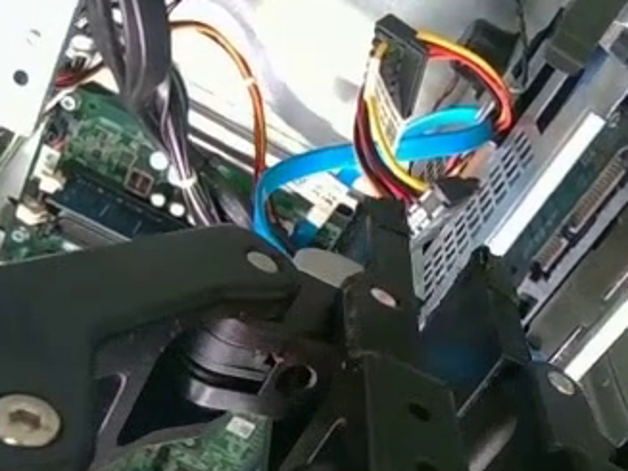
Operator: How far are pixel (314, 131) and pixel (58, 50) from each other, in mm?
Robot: Approximately 180 millimetres
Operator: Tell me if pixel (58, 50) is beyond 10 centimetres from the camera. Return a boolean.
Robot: True
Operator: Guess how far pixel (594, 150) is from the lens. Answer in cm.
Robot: Approximately 19 centimetres
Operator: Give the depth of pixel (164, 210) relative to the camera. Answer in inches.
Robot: Approximately 13 inches
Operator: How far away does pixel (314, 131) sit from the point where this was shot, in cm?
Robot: Approximately 35 centimetres
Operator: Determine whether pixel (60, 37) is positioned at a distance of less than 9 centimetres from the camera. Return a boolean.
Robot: False
